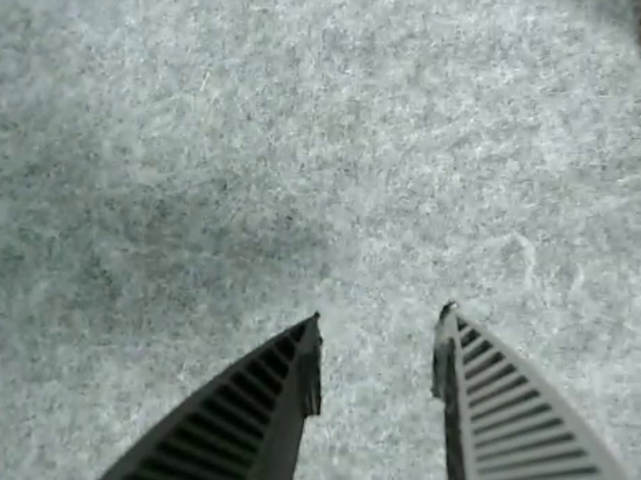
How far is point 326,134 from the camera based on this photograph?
17.4 cm

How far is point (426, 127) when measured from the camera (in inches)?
6.67

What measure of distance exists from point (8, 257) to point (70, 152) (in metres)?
0.036

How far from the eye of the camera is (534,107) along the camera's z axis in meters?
0.165

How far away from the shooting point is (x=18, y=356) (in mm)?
186

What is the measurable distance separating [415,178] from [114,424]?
110 millimetres

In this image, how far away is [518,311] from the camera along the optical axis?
16.3 centimetres

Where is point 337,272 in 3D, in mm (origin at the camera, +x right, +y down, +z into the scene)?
(5, 9, 172)

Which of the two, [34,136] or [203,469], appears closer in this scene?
[203,469]

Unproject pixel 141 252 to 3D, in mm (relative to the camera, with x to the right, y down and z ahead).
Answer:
(-51, 4, 181)

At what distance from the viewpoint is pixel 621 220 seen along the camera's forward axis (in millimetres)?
160

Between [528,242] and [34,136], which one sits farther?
[34,136]

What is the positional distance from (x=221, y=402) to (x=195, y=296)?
0.261ft

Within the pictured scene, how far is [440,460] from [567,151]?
0.089m

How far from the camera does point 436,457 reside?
0.164 metres

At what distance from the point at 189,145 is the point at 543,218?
0.101 metres

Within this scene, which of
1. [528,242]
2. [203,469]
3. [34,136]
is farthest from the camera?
[34,136]

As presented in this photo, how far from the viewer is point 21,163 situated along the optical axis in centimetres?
18.9

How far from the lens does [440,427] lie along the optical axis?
0.164 m

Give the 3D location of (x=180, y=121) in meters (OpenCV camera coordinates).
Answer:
(-0.040, -0.034, 0.182)

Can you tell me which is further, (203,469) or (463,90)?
(463,90)

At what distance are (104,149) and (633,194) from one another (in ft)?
0.486

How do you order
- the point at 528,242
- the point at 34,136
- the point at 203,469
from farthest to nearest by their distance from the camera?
the point at 34,136 → the point at 528,242 → the point at 203,469
